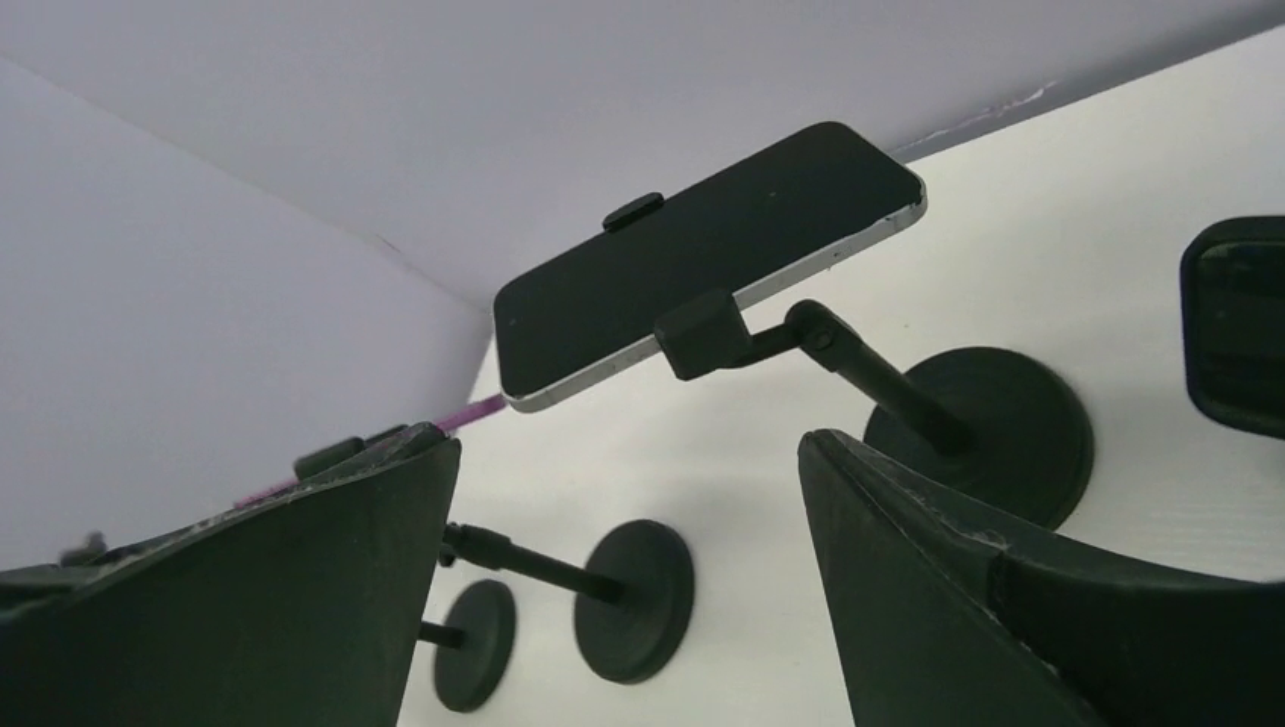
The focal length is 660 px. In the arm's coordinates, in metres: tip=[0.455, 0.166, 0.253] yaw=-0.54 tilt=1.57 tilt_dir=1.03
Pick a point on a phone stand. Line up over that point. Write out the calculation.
Phone stand: pixel (979, 420)
Going straight down, the gripper lands at: (1046, 655)
Offset right in the image ≈ 0.016 m (as if seen from straight overhead; perspective puts the point's pixel left of the landing spot)
Offset up in the image ≈ 0.105 m
Image right, in the arm's axes = (cos(yaw), sin(yaw)) = (cos(-0.54), sin(-0.54)) = (0.858, -0.514)
Image up, in the arm's axes = (-sin(yaw), cos(yaw)) = (0.514, 0.858)
Move = offset right × image right + offset up × image up = 0.016 × (0.858, -0.514) + 0.105 × (0.514, 0.858) = (0.068, 0.082) m
Goal = tip + move = (0.455, 0.166) + (0.068, 0.082) = (0.523, 0.248) m
Distance to move = √(0.068² + 0.082²) = 0.107 m
Lined up before moving (within 0.02 m)? 0.107 ≥ 0.02, so no
